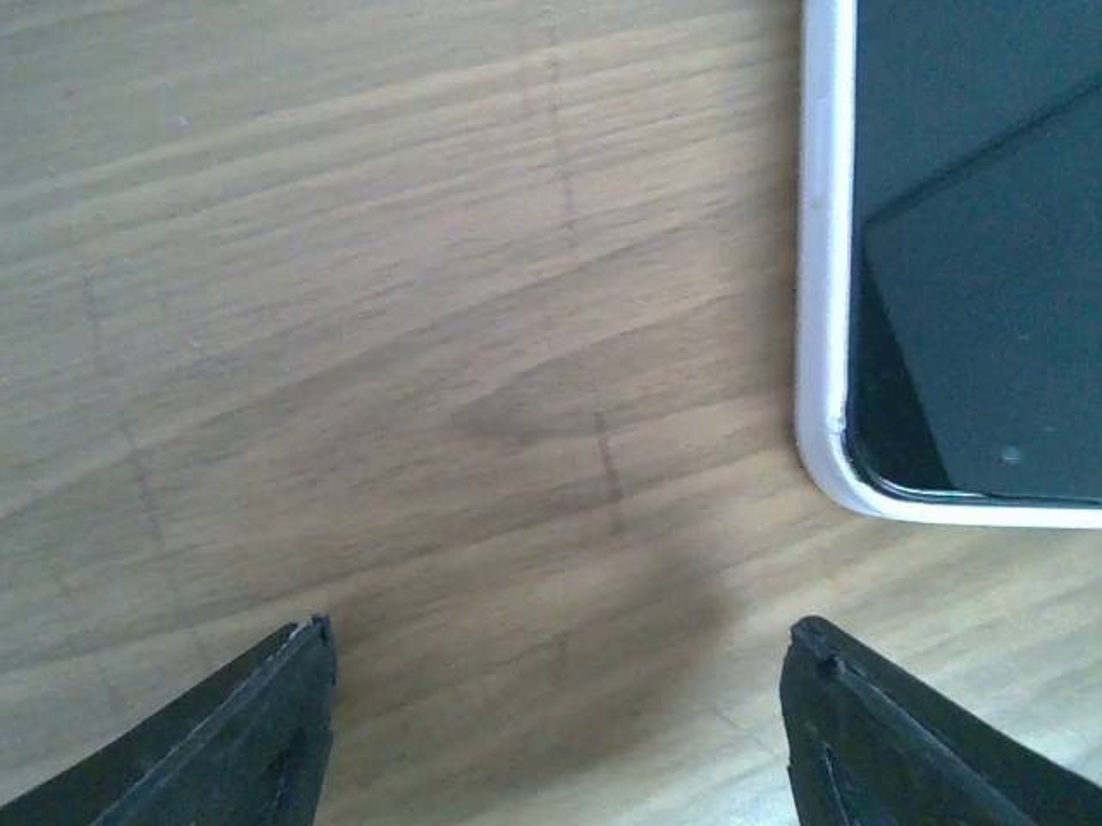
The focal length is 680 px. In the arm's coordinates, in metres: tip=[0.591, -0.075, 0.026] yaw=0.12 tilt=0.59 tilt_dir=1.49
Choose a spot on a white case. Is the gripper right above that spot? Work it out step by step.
White case: pixel (817, 283)
Where the gripper would land: (547, 651)
Offset right in the image ≈ 0.041 m
Offset up in the image ≈ 0.055 m
Image right, in the arm's axes = (cos(yaw), sin(yaw)) = (cos(0.12), sin(0.12)) = (0.993, 0.120)
Image up, in the arm's axes = (-sin(yaw), cos(yaw)) = (-0.120, 0.993)
Move = offset right × image right + offset up × image up = 0.041 × (0.993, 0.120) + 0.055 × (-0.120, 0.993) = (0.034, 0.060) m
Goal = tip + move = (0.591, -0.075) + (0.034, 0.060) = (0.625, -0.015) m
Distance to move = √(0.034² + 0.060²) = 0.069 m
Lined up (within 0.02 m)? 0.069 ≥ 0.02, so no
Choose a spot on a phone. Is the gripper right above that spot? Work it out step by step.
Phone: pixel (951, 291)
Where the gripper would land: (547, 651)
Offset right in the image ≈ 0.062 m
Offset up in the image ≈ 0.054 m
Image right, in the arm's axes = (cos(yaw), sin(yaw)) = (cos(0.12), sin(0.12)) = (0.993, 0.120)
Image up, in the arm's axes = (-sin(yaw), cos(yaw)) = (-0.120, 0.993)
Move = offset right × image right + offset up × image up = 0.062 × (0.993, 0.120) + 0.054 × (-0.120, 0.993) = (0.055, 0.061) m
Goal = tip + move = (0.591, -0.075) + (0.055, 0.061) = (0.646, -0.014) m
Distance to move = √(0.055² + 0.061²) = 0.082 m
Lined up (within 0.02 m)? 0.082 ≥ 0.02, so no
